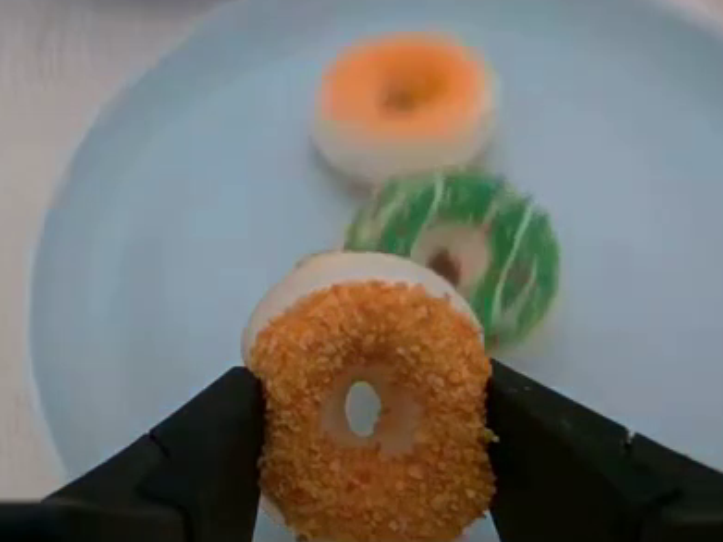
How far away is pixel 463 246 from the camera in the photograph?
129mm

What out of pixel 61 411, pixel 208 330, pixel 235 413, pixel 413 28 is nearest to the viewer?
pixel 235 413

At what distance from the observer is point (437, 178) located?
0.14 metres

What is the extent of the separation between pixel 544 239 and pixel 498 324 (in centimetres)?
2.3

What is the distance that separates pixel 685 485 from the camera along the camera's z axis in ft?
0.21

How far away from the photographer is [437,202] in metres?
0.14

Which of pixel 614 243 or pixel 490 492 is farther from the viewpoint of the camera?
pixel 614 243

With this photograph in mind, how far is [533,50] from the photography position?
0.17 meters

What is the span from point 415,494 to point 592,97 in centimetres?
12.4

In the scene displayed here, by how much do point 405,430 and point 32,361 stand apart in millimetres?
95

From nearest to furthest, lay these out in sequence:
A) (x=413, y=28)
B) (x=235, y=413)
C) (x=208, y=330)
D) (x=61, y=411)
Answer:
(x=235, y=413) → (x=61, y=411) → (x=208, y=330) → (x=413, y=28)

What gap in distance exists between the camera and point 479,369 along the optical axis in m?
0.09

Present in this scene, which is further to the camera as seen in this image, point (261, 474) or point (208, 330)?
point (208, 330)

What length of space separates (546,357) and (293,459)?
0.218ft

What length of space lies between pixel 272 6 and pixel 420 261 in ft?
0.32

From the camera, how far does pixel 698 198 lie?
0.489 feet

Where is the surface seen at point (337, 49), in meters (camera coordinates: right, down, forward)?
(-0.008, -0.066, 0.179)

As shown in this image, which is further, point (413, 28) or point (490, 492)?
point (413, 28)

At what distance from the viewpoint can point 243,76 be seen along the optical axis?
17.6cm

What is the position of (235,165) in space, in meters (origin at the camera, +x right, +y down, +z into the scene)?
(-0.035, -0.029, 0.164)

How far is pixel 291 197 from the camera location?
15.8cm

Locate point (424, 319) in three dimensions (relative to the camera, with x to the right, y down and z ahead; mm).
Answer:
(9, 7, 90)

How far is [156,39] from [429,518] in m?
0.17
